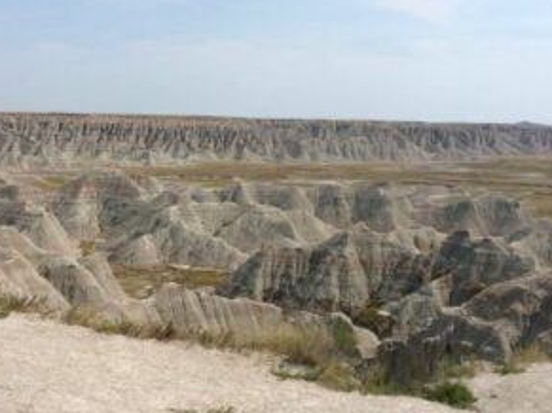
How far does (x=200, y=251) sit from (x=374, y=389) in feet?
149

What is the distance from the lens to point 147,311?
90.1 ft

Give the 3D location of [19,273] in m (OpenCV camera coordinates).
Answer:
(-9.34, 2.45, 29.53)

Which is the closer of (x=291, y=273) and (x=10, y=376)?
(x=10, y=376)

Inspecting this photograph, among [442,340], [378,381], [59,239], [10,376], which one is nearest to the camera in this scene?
[10,376]

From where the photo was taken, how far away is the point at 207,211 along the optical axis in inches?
2482

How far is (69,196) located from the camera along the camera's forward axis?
67003 millimetres

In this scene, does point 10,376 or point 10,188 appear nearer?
point 10,376

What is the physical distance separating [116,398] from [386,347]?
433 inches

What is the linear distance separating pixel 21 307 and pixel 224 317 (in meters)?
13.6

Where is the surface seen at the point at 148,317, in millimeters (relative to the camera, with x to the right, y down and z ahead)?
(-4192, 3654, 26774)

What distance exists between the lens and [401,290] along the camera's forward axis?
4113cm

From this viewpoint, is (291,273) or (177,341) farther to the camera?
(291,273)

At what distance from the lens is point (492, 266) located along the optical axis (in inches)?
1610

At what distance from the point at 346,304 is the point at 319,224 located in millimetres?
22510

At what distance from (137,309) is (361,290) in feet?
50.2

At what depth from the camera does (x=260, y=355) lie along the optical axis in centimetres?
1171

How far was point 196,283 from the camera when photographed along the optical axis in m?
47.6

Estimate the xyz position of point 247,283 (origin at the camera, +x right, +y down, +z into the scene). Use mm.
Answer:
(-1444, 3880, 41052)

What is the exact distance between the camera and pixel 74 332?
11.7 metres

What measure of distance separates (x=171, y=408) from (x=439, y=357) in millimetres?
8250

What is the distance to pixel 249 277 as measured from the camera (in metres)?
41.1

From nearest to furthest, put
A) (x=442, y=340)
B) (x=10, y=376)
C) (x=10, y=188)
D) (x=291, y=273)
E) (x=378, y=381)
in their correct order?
(x=10, y=376), (x=378, y=381), (x=442, y=340), (x=291, y=273), (x=10, y=188)
